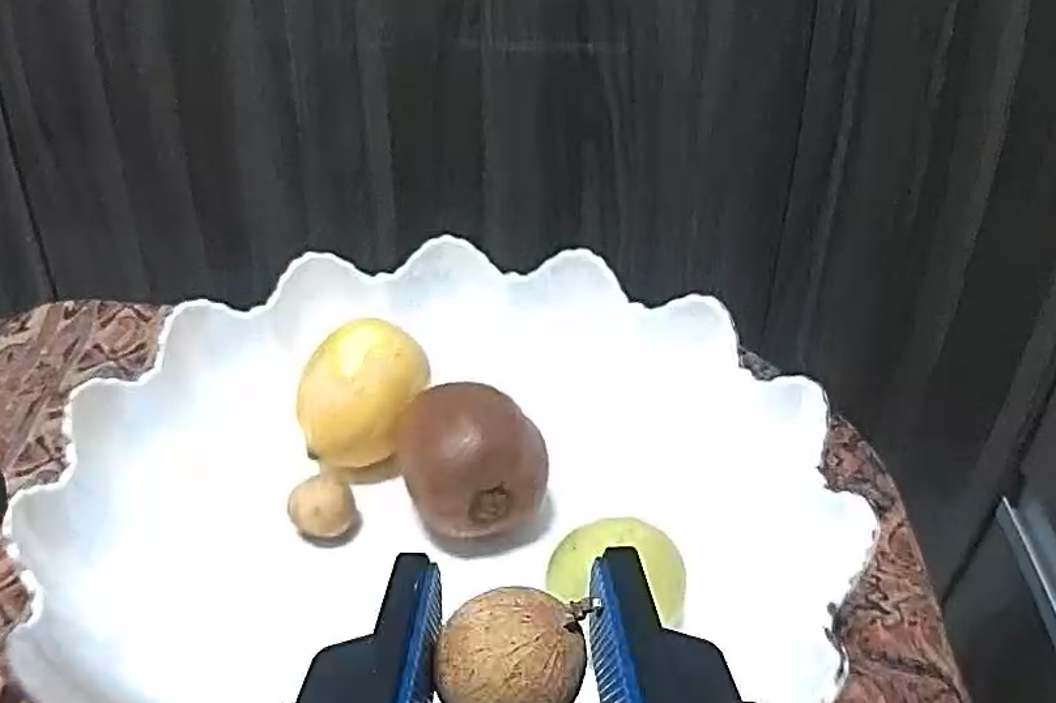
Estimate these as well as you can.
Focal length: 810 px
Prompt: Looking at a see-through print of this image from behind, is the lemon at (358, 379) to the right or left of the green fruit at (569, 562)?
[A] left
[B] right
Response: B

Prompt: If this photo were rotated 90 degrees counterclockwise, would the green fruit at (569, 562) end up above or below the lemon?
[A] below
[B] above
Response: B

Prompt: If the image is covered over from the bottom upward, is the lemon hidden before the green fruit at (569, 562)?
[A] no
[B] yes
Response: A

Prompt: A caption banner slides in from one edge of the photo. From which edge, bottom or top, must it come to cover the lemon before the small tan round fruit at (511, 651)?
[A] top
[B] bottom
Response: A

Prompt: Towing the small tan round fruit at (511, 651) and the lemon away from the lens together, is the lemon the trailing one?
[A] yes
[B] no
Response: B

